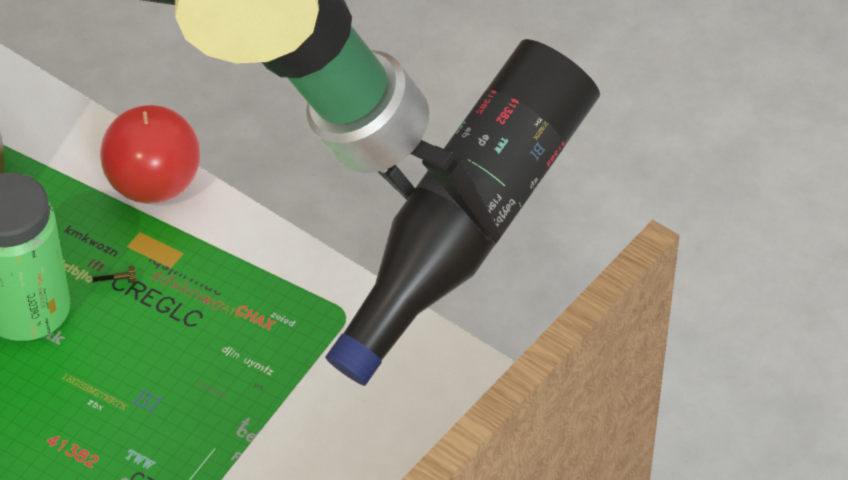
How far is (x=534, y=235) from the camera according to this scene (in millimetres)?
2515

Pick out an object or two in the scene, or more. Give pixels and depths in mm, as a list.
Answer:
- bottle (503, 179): 1447 mm

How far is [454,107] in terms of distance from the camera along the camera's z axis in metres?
2.634

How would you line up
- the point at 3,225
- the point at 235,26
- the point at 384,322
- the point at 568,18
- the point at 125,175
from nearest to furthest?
the point at 235,26
the point at 384,322
the point at 3,225
the point at 125,175
the point at 568,18

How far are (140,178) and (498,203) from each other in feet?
1.120

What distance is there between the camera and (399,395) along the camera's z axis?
162.0 centimetres

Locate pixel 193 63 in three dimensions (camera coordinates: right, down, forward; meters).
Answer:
(-0.256, -0.196, 2.679)

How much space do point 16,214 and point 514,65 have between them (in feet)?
1.143

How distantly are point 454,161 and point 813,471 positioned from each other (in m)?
1.057

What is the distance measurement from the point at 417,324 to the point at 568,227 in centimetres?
88.0

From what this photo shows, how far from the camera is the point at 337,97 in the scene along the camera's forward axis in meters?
1.326

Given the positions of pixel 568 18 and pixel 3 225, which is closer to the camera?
pixel 3 225

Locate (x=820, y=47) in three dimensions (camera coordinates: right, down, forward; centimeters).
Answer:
(44.3, -21.5, 269.2)

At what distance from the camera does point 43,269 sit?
1599 mm

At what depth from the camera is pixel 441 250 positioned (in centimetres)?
143.5

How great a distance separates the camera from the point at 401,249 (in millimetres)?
1442

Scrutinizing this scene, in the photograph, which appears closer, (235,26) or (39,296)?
(235,26)

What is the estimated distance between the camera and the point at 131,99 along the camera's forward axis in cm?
264.3
